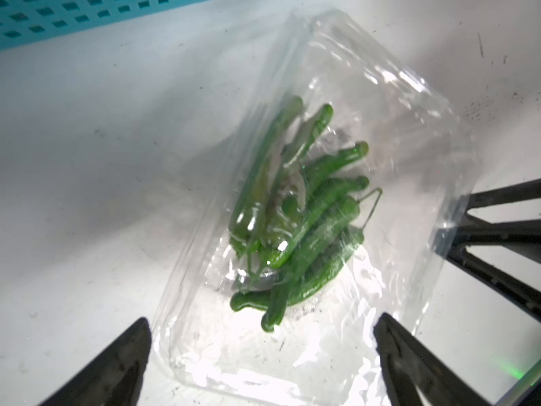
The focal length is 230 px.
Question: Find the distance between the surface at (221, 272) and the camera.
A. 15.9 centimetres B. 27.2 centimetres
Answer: A

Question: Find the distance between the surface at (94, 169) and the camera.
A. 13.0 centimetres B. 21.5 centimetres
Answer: A

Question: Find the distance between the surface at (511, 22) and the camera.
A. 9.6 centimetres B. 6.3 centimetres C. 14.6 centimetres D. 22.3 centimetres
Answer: D

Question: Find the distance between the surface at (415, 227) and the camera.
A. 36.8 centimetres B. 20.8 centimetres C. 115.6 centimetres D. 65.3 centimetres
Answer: B

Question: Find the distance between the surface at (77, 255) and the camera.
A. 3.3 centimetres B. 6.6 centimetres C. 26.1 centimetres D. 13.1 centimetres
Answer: D

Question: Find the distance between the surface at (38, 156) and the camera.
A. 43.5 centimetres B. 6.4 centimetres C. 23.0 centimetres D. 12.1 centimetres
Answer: D

